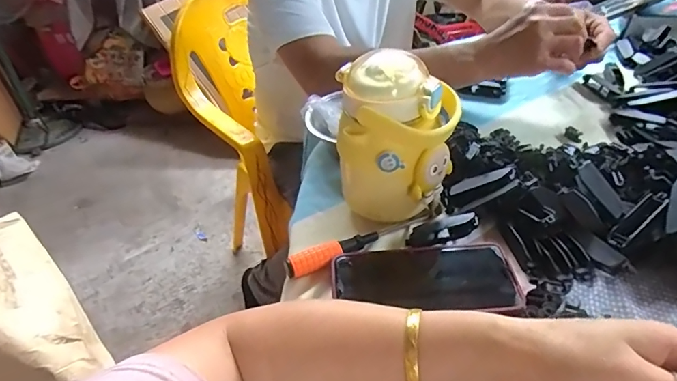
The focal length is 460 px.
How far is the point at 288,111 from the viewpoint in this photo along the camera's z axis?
3.480 feet

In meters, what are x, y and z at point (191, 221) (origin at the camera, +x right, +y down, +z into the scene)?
(-0.576, 0.122, 1.782)

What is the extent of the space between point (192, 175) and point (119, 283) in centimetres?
63.6

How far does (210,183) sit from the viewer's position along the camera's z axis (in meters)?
1.958

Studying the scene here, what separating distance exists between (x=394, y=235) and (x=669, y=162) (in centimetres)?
28.1

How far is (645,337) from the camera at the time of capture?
0.780ft

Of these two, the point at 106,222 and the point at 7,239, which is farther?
the point at 106,222

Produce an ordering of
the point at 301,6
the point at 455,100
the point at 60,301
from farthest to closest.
the point at 60,301 > the point at 301,6 > the point at 455,100

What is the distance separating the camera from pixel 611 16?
0.807m

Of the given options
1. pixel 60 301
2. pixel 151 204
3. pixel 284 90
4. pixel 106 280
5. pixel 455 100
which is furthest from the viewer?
pixel 151 204

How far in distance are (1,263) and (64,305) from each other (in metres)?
0.181

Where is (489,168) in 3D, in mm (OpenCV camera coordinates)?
(159, -23, 478)

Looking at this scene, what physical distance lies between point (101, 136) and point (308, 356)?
2.600 m

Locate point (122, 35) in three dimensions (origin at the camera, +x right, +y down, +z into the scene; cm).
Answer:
(-117.5, -84.5, 247.7)

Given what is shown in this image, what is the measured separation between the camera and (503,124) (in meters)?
0.615

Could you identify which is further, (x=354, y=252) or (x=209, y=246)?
(x=209, y=246)

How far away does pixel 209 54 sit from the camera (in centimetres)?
132.0

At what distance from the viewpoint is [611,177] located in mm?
466

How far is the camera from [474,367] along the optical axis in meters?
0.271

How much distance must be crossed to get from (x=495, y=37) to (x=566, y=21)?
87 mm

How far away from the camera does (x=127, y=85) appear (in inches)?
99.58

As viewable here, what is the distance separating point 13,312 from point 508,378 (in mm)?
1239

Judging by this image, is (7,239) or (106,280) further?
(106,280)
